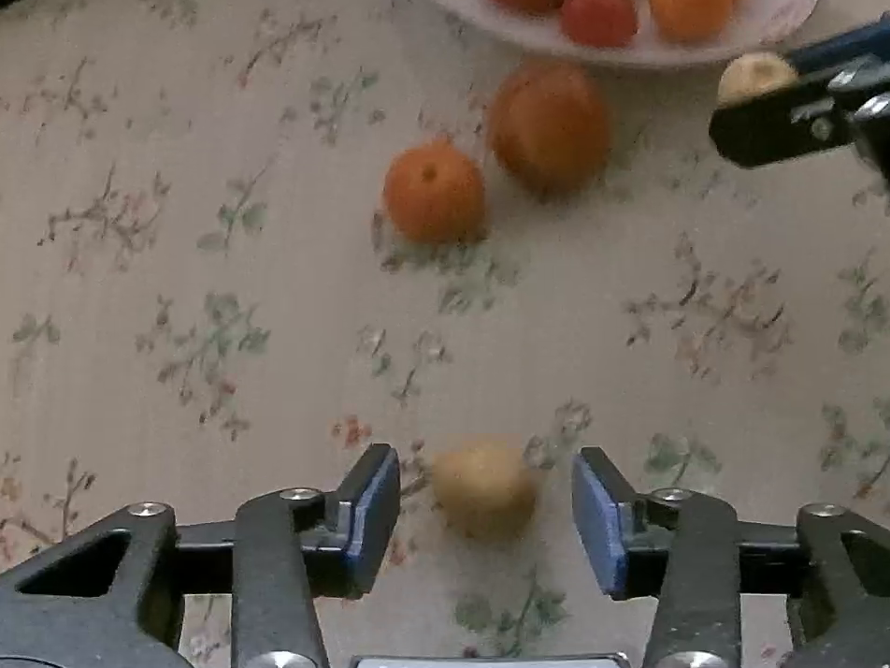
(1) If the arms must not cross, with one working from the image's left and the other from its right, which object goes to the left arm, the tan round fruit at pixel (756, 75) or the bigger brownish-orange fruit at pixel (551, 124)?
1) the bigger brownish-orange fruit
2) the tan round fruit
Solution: 1
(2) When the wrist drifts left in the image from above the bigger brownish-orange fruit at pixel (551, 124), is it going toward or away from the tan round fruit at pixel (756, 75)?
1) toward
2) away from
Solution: 2
